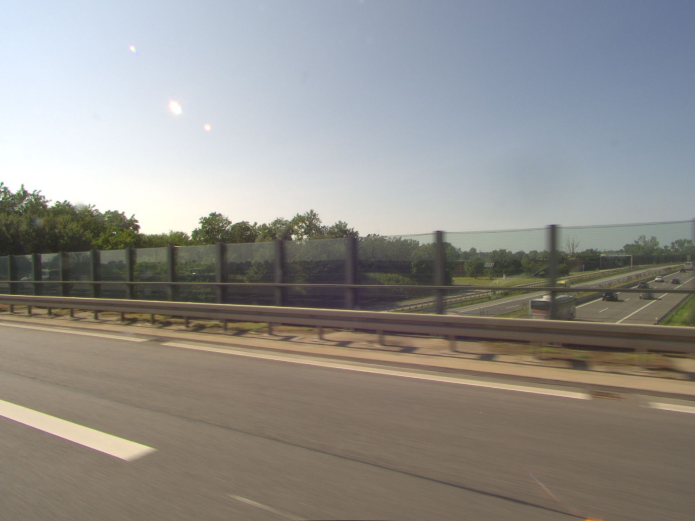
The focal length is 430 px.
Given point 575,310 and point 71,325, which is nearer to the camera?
point 575,310

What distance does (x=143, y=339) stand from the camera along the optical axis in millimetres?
9408

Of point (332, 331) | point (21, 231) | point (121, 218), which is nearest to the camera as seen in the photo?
point (332, 331)

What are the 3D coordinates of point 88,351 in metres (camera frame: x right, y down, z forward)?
(-4.95, 1.67, 8.08)

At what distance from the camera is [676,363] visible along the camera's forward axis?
6.17 meters

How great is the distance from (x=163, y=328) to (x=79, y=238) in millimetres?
55498

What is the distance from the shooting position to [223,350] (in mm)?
8118

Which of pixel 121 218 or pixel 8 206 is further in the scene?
pixel 121 218

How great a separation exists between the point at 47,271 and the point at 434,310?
15261 millimetres

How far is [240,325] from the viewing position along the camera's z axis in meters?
10.1

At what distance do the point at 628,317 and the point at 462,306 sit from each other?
2.68 metres

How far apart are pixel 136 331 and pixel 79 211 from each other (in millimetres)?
65010

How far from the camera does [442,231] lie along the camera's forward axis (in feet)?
27.1

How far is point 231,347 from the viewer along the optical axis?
331 inches

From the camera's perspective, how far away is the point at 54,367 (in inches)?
265

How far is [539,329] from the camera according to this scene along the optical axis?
6219 millimetres

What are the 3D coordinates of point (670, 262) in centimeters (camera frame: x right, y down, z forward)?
(494, 3, 658)

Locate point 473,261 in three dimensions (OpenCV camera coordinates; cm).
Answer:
(239, 2, 810)

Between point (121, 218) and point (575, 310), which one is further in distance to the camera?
point (121, 218)

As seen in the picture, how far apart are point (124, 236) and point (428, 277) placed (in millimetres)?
64195

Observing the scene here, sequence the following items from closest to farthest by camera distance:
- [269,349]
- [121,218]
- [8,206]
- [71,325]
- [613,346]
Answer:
1. [613,346]
2. [269,349]
3. [71,325]
4. [8,206]
5. [121,218]

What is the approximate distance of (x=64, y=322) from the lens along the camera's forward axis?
12.1m

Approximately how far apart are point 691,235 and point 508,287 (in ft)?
8.94
